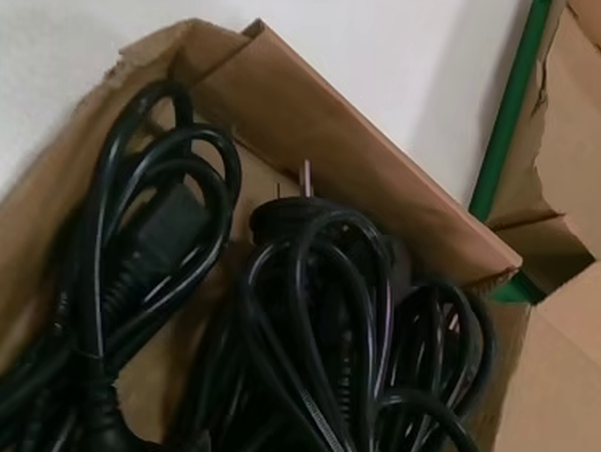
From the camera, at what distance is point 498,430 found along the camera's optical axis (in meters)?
0.29

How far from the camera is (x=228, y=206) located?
25.0 centimetres

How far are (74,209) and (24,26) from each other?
7.4cm

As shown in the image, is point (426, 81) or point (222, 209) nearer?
point (222, 209)

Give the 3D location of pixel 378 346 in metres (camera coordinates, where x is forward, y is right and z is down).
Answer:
(0.218, 0.027, 0.041)

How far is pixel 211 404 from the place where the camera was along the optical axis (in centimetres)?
24.1

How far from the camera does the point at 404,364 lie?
27.2 cm

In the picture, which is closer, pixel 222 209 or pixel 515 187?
pixel 222 209

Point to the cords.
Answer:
[312, 328]

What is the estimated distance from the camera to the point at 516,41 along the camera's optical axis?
17.15 inches

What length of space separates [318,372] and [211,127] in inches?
4.11

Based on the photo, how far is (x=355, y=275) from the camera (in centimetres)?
22.3

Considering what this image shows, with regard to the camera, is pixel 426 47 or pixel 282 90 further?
pixel 426 47

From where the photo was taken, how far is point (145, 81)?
0.23 metres

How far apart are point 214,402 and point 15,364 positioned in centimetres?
6.8

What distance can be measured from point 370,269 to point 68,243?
0.348ft

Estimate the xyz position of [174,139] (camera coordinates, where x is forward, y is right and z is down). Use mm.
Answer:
(239, -46, -32)

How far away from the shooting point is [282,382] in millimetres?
208
